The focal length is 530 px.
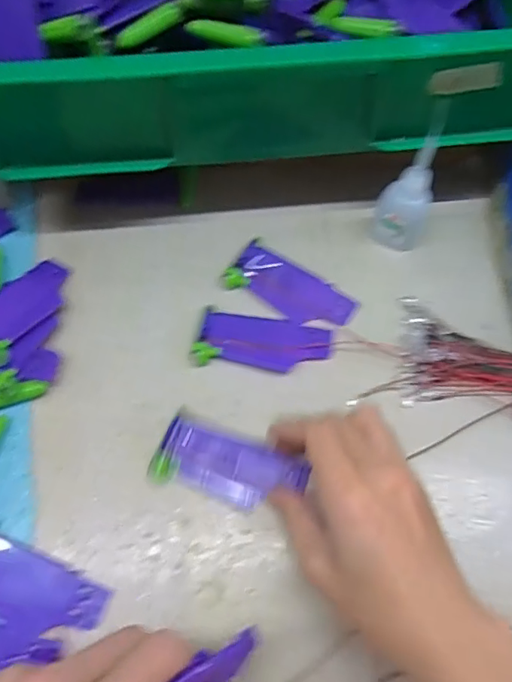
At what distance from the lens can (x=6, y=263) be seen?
0.369 meters

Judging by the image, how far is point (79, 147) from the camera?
0.338 meters

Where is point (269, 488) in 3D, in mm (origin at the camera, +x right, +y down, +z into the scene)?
(8, 87, 311)

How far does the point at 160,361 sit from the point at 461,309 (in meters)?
0.209

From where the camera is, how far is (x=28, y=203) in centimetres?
39.0

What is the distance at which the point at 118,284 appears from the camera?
366 millimetres

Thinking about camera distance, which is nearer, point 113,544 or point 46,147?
point 113,544

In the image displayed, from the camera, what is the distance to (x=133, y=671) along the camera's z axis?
0.681ft

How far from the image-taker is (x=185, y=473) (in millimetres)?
311

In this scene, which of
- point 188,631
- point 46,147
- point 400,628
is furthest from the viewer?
point 46,147

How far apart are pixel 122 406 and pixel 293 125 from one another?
0.743 feet

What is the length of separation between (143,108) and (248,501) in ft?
0.835

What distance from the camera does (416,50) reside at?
28.2cm

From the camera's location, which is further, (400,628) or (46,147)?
(46,147)

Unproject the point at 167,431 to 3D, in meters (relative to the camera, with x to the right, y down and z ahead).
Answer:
(-0.054, 0.055, 0.319)

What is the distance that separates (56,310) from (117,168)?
0.102 metres

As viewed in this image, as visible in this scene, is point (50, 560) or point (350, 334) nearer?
point (50, 560)

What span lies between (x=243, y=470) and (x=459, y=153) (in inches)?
11.83

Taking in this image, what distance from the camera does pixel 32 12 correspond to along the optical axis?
11.26 inches

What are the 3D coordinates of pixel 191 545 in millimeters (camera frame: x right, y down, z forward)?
(-37, 117, 300)

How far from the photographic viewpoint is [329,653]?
0.918 ft

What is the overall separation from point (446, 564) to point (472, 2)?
330mm

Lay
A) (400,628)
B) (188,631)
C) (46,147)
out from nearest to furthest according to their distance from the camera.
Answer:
(400,628), (188,631), (46,147)
